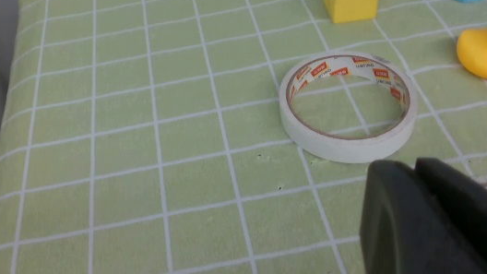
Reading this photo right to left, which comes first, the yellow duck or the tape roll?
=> the yellow duck
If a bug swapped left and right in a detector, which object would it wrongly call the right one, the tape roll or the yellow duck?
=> the tape roll
